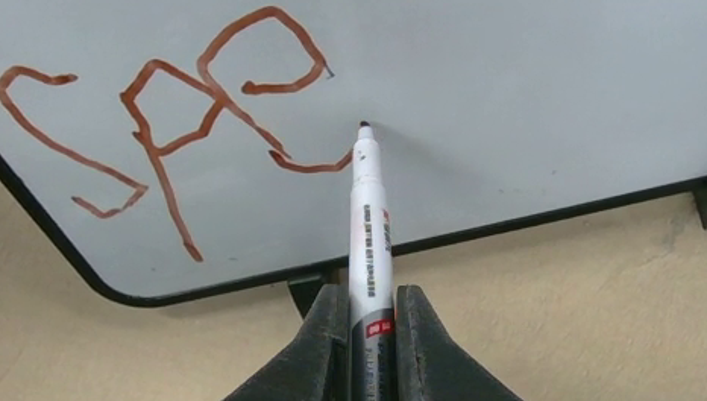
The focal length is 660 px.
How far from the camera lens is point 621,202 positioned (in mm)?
235

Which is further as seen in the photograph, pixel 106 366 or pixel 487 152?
pixel 106 366

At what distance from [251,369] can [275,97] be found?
12.4 cm

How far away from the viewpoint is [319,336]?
10.9 cm

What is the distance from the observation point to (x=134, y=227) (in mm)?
231

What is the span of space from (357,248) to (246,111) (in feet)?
0.22

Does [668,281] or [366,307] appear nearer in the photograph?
[366,307]

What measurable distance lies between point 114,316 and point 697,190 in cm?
24.5

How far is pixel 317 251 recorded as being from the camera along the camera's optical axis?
24.3 cm

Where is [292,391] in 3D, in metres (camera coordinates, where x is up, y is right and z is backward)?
(-0.025, -0.008, -0.086)

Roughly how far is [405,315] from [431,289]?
5.87 inches

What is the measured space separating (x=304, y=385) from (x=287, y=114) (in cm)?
12.5

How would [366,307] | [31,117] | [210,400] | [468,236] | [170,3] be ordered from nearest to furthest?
1. [366,307]
2. [170,3]
3. [31,117]
4. [468,236]
5. [210,400]

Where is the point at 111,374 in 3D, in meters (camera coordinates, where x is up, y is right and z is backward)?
(-0.073, -0.101, -0.277)

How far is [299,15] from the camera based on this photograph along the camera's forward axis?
18.0cm

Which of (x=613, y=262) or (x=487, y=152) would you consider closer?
(x=487, y=152)

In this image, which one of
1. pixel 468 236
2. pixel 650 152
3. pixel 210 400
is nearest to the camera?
pixel 650 152

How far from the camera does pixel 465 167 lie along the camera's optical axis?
0.22 meters

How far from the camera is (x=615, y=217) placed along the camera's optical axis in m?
0.26

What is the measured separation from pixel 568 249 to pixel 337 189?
0.10 m

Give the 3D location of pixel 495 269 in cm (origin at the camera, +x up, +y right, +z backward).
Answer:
(-2.8, 5.8, -26.5)

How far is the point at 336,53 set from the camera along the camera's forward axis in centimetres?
18.9

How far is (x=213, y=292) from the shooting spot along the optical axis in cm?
25.6
